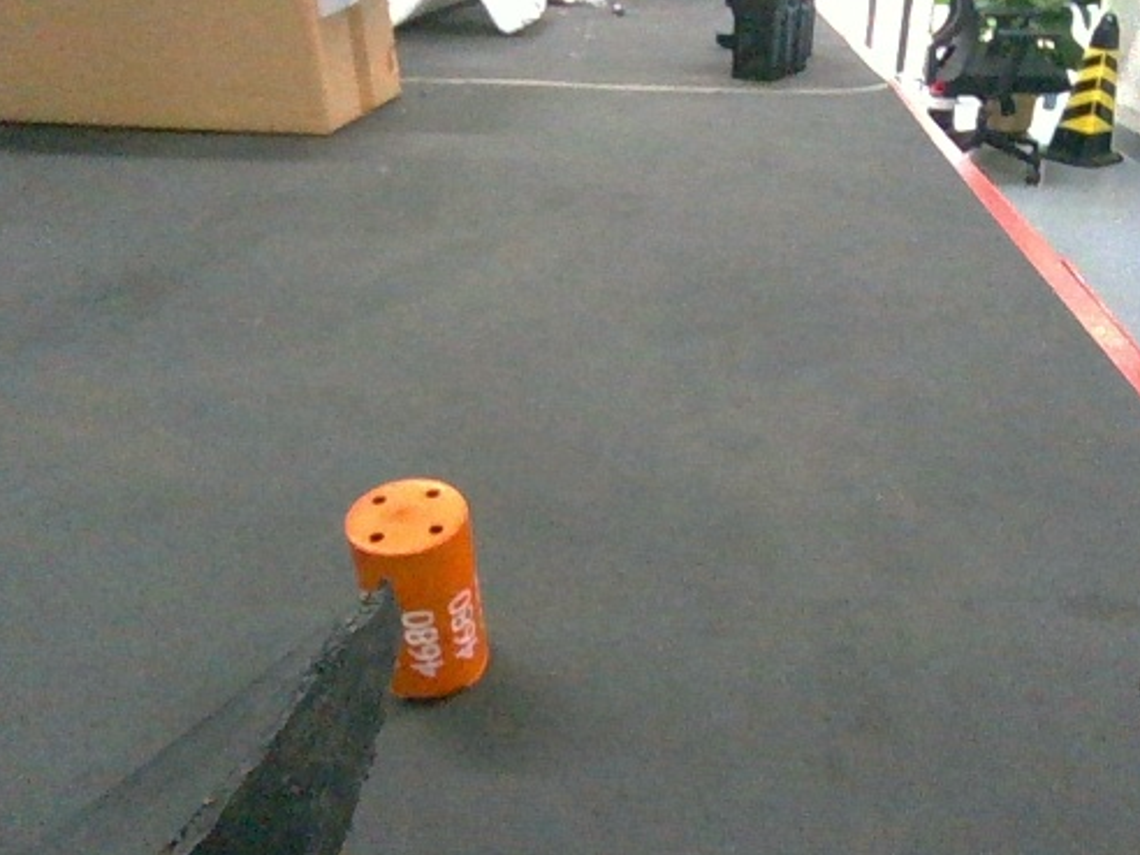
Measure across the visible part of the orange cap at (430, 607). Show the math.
Physical size ≈ 8.8 cm
Edge pixels: (396, 481), (454, 693)
Apparent size = sqrt((454 - 396)^2 + (693 - 481)^2) = 220 px
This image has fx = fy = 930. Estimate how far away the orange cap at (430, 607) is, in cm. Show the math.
Depth = focal length * physical size / apparent size = 930 * 8.8 / 220 = 37.2 cm
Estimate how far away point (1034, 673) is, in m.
0.39
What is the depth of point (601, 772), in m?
0.34
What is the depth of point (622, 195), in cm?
97.2
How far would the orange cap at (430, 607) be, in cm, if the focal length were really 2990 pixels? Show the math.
Depth = focal length * physical size / apparent size = 2990 * 8.8 / 220 = 119.6 cm
